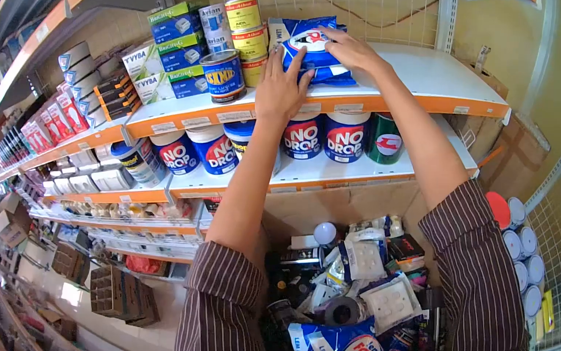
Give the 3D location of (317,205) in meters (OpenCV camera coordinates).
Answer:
(0.092, 0.073, 0.550)

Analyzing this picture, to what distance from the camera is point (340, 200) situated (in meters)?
0.536

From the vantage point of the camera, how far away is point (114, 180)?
1.828 feet

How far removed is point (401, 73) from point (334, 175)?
2.258ft

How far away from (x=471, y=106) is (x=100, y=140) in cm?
106.9

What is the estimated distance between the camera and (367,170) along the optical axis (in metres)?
0.534

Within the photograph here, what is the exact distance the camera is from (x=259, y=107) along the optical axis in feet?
1.095

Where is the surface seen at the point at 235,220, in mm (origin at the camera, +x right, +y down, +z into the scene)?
(-46, 47, 229)

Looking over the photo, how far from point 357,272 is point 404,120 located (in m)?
0.390

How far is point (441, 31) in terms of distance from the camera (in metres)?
0.500

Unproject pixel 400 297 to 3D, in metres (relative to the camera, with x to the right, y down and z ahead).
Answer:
(0.262, 0.267, 0.392)

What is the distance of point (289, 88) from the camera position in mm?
327

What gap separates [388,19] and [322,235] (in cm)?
69.9

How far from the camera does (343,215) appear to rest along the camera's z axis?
592 millimetres

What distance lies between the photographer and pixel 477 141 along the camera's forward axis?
1.014 meters

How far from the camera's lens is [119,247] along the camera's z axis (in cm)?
113.2
